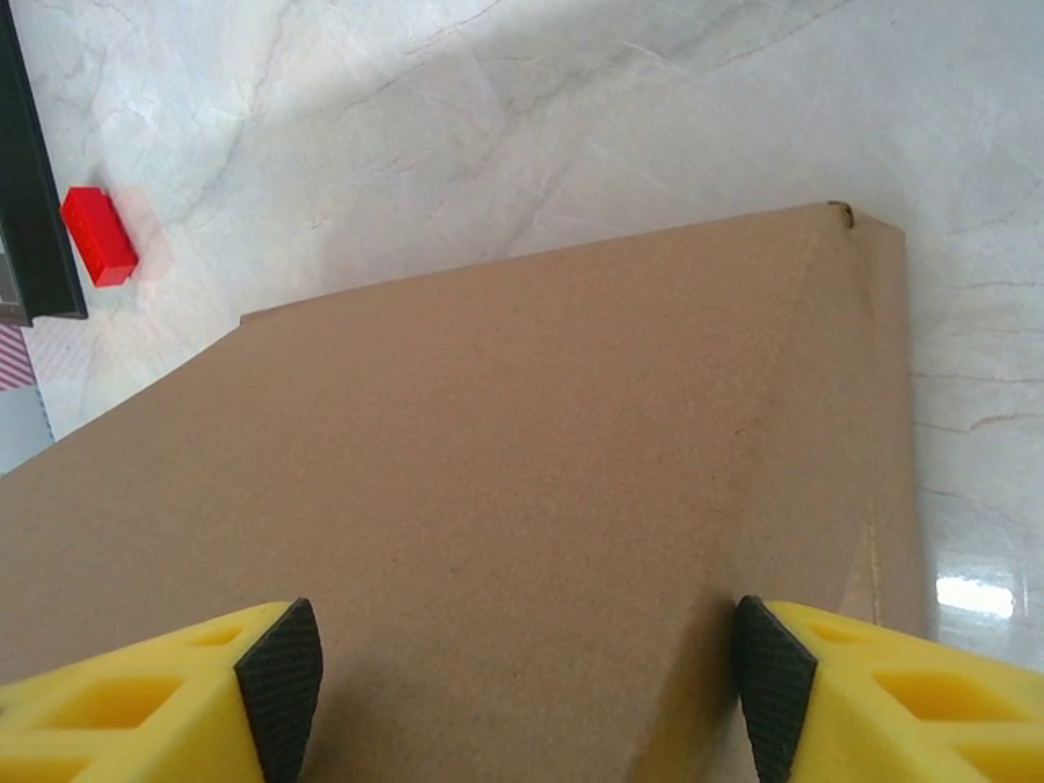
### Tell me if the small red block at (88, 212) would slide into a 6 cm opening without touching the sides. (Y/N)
Y

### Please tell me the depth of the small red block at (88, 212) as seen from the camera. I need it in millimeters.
445 mm

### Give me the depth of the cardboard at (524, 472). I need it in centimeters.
12.4 cm

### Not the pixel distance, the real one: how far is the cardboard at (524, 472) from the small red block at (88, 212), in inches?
18.2 in

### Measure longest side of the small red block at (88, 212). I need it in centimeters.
6.9 cm

